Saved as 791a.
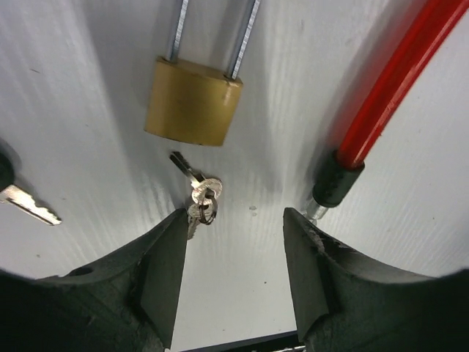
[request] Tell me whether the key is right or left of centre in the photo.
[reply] Left
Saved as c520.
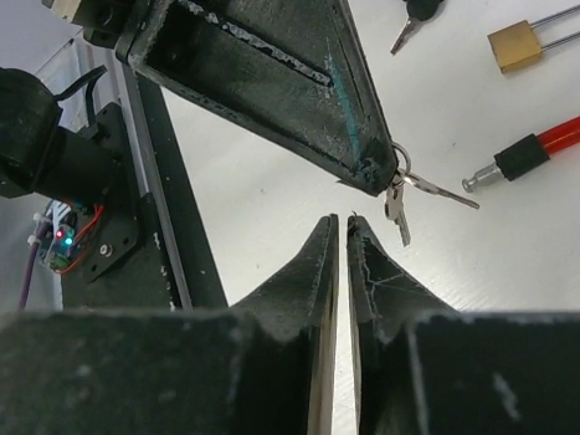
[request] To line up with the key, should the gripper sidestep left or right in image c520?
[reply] Right
